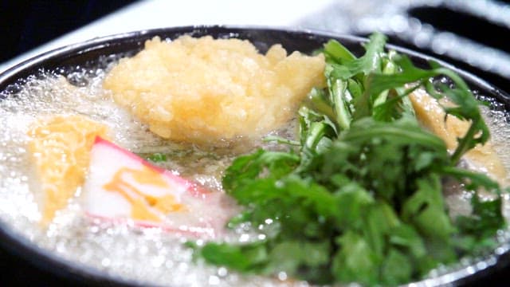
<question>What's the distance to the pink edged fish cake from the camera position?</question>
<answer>371 millimetres</answer>
